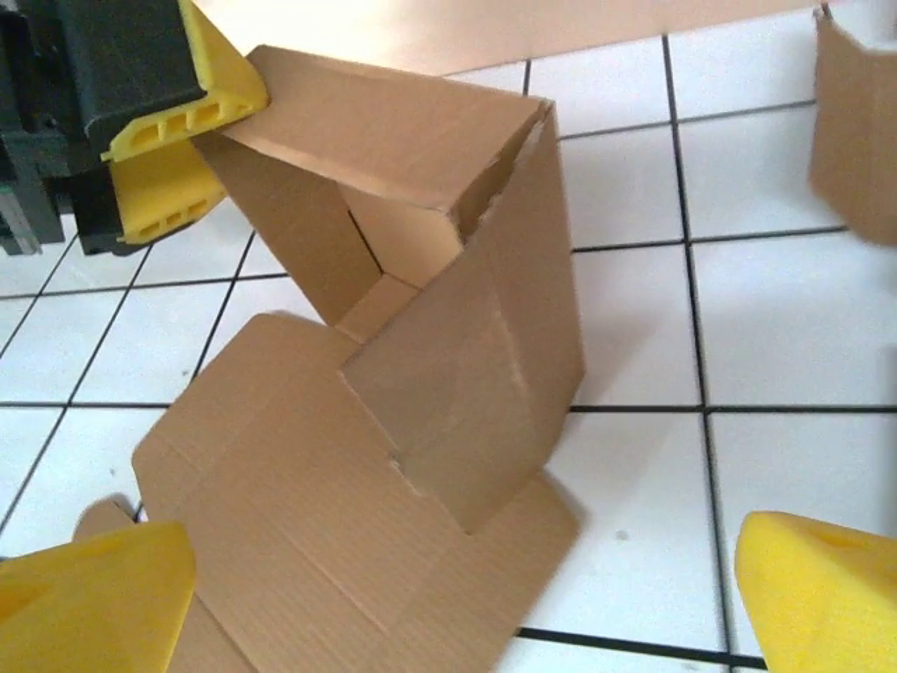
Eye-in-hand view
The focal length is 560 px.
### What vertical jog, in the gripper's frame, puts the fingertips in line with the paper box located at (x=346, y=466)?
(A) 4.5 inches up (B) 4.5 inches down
B

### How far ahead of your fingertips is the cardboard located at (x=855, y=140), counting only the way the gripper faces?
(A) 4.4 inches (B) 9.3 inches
B

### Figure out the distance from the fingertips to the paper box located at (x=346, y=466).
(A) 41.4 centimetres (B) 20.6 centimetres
B

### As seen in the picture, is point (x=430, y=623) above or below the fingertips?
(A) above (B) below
B

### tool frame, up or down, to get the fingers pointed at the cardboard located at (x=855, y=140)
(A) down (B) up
B

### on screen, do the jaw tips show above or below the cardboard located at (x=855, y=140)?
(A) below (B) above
A

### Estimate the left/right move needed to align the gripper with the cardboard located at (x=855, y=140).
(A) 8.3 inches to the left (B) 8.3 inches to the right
B

